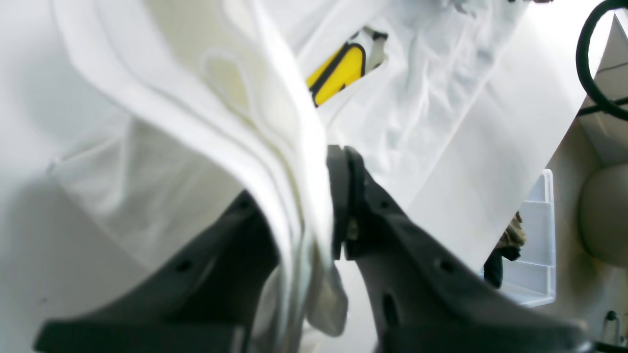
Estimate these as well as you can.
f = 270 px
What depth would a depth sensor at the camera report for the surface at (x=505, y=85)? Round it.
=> 27 centimetres
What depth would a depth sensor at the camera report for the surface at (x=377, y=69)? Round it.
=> 22 centimetres
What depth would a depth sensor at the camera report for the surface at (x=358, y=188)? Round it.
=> 10 centimetres
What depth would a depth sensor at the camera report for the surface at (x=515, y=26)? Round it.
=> 28 centimetres
